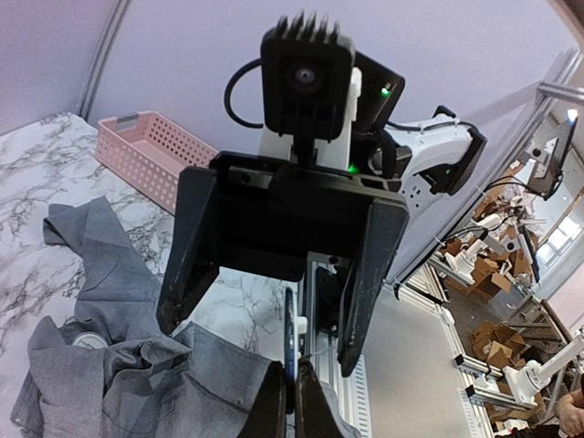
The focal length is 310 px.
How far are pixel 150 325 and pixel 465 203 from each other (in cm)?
78.5

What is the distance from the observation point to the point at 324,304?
63.0 cm

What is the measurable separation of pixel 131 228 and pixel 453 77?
2.461ft

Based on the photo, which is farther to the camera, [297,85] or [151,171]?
[151,171]

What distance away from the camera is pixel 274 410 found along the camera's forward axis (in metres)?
0.065

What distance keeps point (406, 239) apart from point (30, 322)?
847 mm

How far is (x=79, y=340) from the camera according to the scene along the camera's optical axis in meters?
0.247

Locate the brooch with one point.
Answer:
[289, 338]

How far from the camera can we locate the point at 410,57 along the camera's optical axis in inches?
23.73

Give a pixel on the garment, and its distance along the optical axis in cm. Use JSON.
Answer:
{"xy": [100, 365], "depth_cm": 21.8}

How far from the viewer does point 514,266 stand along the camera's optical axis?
12.166 ft

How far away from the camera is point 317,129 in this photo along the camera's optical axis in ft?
0.461

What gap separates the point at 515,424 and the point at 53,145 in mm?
1492

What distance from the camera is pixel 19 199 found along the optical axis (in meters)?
0.374

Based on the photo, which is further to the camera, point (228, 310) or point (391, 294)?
point (391, 294)

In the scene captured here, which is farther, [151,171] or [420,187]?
[151,171]

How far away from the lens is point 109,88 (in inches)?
27.07

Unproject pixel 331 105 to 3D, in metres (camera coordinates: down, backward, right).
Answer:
(-0.046, -0.126, 0.018)

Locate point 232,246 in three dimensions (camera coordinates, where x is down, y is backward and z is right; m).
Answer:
(0.019, -0.180, -0.034)
